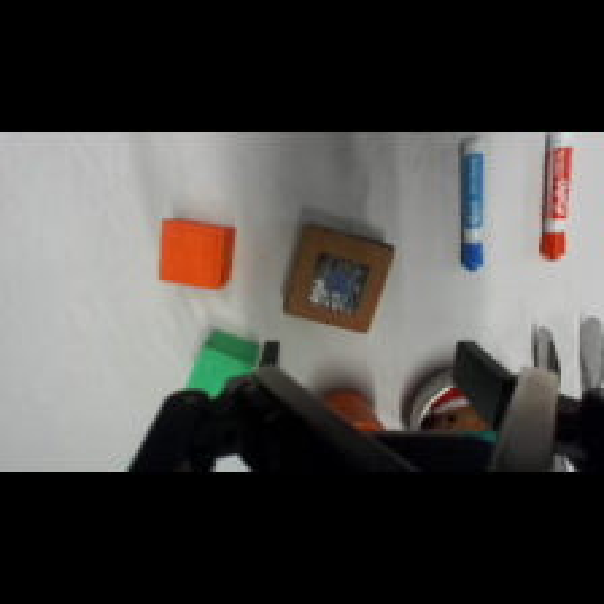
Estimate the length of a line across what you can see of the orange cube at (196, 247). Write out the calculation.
Real span ~ 5.6 cm
Endpoints: (191, 283), (200, 222)
Apparent span = sqrt((200 - 191)**2 + (283 - 222)**2) = 62 px
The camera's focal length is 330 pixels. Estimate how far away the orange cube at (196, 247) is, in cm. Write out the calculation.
Distance = focal length * real span / apparent span = 330 * 5.6 / 62 = 29.8 cm
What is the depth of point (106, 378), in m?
0.380
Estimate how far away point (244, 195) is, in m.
0.333
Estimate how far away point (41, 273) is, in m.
0.349
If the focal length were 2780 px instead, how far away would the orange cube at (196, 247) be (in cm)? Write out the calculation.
Distance = focal length * real span / apparent span = 2780 * 5.6 / 62 = 251.1 cm
